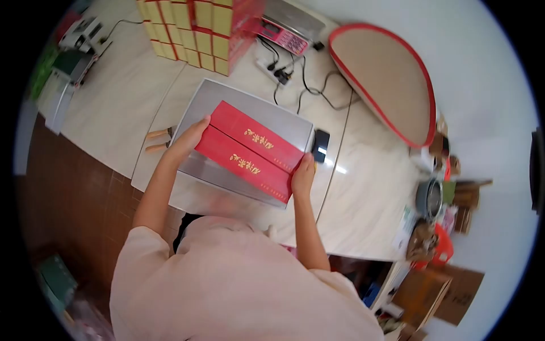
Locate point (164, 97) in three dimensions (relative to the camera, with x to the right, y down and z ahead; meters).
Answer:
(-0.450, -0.290, 0.538)

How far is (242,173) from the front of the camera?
0.39m

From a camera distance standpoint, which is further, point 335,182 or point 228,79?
point 335,182

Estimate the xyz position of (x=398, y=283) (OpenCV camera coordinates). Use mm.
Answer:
(945, 880, 923)

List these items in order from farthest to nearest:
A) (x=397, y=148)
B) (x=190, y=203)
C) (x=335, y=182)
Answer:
1. (x=397, y=148)
2. (x=335, y=182)
3. (x=190, y=203)

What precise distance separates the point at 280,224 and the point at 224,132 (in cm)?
39.9

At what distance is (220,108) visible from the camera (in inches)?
14.57

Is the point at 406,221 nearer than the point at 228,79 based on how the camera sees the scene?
No

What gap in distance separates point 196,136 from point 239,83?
415 millimetres

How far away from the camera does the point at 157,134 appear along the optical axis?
505 millimetres

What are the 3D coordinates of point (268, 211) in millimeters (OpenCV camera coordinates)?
(-36, 146, 632)

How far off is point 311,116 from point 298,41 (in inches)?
14.65

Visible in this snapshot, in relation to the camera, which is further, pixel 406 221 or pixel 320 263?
pixel 406 221

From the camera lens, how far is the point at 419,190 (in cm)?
92.3

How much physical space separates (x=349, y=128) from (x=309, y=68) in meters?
0.35

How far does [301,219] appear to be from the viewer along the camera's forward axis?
0.40 meters

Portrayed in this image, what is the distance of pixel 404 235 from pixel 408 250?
0.19 m

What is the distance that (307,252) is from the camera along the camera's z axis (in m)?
0.38

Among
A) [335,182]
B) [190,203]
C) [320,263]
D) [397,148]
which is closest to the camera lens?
[320,263]

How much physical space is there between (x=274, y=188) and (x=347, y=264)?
1.65 m

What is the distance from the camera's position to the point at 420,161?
895 mm

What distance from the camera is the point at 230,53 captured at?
493mm

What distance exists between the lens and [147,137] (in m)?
0.51
